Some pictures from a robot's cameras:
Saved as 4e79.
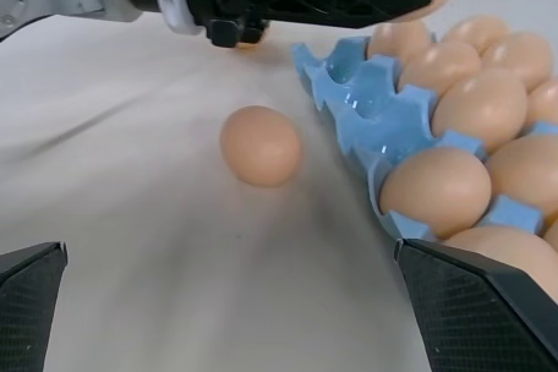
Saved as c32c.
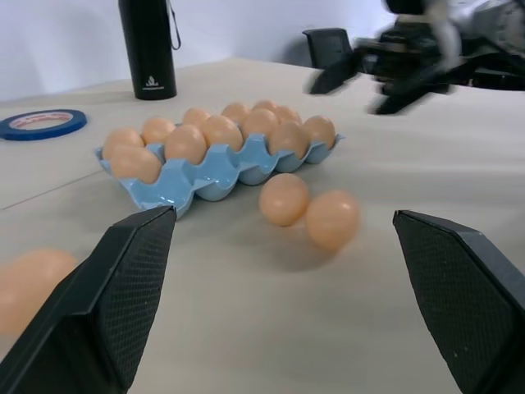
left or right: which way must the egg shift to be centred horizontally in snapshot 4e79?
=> Left
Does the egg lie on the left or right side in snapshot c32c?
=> Left
